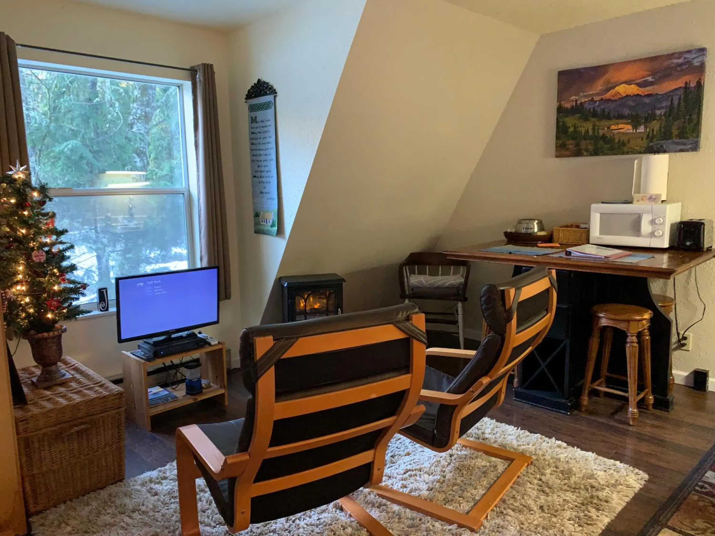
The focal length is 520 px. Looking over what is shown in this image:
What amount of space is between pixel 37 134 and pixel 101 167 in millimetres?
392

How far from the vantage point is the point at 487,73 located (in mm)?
3576

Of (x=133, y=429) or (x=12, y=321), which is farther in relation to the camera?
(x=133, y=429)

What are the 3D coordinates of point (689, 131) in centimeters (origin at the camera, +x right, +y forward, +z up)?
(200, 316, 83)

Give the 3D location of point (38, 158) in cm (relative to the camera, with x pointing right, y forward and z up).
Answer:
(-188, 308, 64)

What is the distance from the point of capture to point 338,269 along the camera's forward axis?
4.11 m

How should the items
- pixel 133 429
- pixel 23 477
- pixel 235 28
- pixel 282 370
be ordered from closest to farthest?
pixel 282 370 → pixel 23 477 → pixel 133 429 → pixel 235 28

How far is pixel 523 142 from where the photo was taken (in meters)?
3.93

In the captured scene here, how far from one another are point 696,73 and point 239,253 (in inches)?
126

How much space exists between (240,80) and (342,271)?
5.25 ft

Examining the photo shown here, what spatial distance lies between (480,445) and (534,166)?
7.27 feet

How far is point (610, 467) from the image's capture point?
2451 millimetres

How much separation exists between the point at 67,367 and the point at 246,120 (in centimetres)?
193

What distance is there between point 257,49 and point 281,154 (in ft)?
2.30

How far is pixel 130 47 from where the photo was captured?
325 centimetres

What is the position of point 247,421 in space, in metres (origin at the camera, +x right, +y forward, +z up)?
(-0.29, 1.40, -0.41)

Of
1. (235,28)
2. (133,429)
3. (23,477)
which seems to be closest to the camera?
(23,477)

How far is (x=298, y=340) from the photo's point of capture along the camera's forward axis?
1.33 metres

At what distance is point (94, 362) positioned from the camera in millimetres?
3316

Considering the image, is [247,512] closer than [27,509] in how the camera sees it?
Yes

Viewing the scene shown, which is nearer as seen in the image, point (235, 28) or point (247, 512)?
point (247, 512)

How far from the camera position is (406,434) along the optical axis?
212cm

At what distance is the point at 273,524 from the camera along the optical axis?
2098 millimetres
